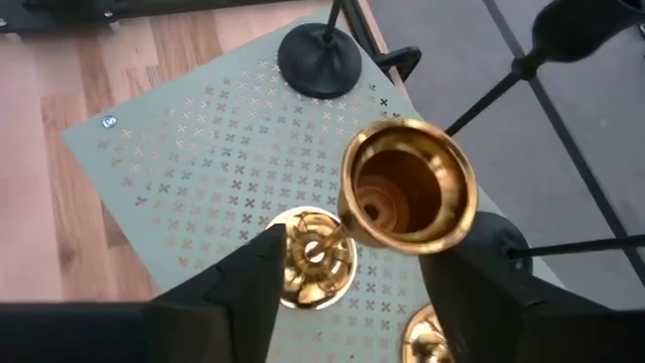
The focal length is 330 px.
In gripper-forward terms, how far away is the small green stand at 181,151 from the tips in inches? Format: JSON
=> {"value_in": 4.9}
